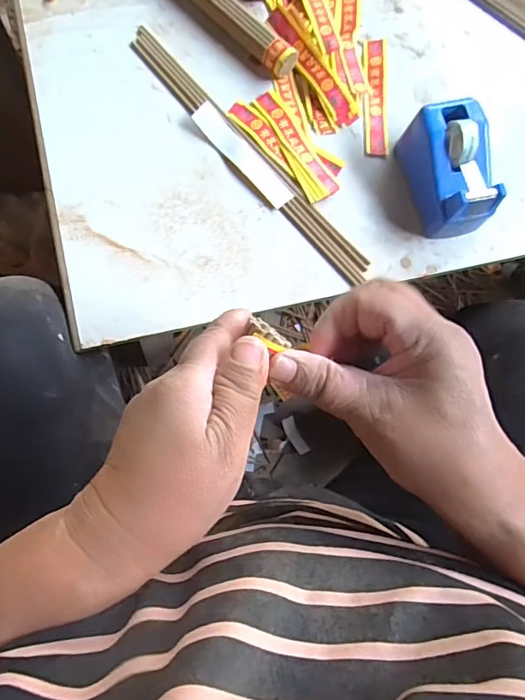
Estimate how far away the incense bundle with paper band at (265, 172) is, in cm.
43.1
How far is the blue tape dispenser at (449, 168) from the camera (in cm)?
40.4
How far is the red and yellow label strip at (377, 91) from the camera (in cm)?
44.6
